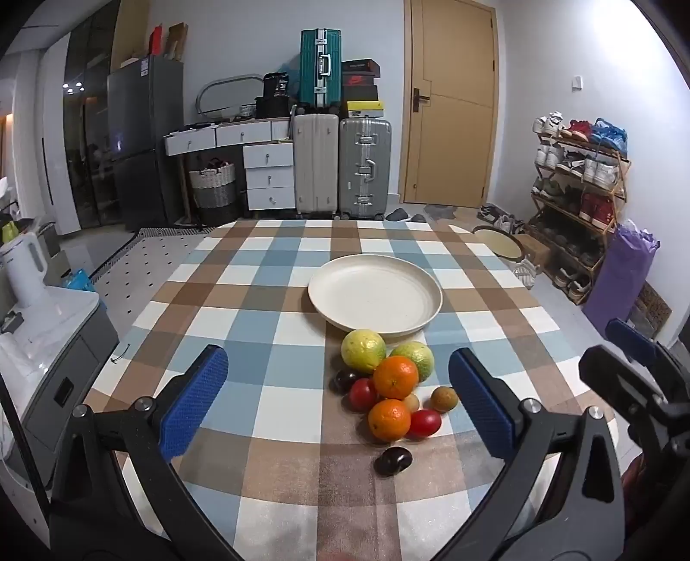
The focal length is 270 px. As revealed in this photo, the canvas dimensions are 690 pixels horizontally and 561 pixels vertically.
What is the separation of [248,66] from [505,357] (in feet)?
8.03

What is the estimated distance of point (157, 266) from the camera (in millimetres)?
1346

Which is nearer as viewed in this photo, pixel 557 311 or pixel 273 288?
pixel 273 288

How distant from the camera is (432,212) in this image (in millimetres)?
2212

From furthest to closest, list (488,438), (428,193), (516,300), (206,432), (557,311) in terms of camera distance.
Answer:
(428,193) → (557,311) → (516,300) → (206,432) → (488,438)

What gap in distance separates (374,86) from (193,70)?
158.2 centimetres

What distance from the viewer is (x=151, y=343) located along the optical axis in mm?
298

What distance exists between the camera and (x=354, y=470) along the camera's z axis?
186mm

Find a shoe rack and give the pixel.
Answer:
[578,190]

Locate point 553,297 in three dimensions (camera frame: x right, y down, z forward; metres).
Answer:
(1.237, 0.150, 1.142)

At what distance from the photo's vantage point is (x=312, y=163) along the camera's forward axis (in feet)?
5.56

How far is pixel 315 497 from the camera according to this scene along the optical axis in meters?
0.16

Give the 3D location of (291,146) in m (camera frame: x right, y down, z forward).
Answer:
(-0.304, -0.837, 1.629)

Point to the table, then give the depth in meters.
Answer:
(259,302), 0.393 meters

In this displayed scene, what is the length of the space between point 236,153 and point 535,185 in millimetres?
2208

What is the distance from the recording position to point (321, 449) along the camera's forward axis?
0.21 m

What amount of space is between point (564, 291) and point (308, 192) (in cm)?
183.8

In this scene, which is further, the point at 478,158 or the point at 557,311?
the point at 478,158

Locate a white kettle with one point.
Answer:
(22,268)

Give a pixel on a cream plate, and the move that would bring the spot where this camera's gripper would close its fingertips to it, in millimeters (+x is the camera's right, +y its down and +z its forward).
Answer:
(375, 298), offset (60, 7, 273)

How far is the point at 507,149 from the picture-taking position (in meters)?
1.97
